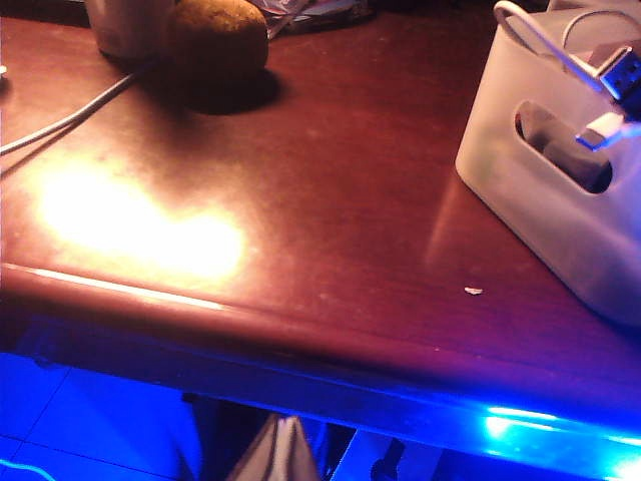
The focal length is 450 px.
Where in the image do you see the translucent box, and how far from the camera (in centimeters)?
(561, 191), 20.6 centimeters

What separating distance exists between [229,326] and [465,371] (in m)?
0.10

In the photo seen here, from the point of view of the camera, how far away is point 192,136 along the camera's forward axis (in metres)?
0.29

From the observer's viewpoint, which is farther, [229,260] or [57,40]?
[57,40]

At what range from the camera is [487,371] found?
18.7 cm

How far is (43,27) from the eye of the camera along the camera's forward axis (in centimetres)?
37.7

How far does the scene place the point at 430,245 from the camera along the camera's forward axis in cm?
23.4

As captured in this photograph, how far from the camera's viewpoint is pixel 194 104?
313 mm

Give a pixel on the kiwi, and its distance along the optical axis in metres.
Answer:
(215, 45), 0.310 metres

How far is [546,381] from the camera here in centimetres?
18.5

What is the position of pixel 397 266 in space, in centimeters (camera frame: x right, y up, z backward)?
(3.3, -1.2, -22.3)

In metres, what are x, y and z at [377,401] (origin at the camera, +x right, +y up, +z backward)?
(0.021, -0.069, -0.196)

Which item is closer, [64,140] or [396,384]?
[396,384]

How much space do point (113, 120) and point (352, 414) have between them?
9.12 inches

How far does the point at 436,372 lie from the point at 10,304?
0.19 m

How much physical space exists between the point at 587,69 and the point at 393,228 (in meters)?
0.11

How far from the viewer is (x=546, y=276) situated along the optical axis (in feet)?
0.73

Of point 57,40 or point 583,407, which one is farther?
point 57,40

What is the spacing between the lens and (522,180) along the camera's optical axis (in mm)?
226
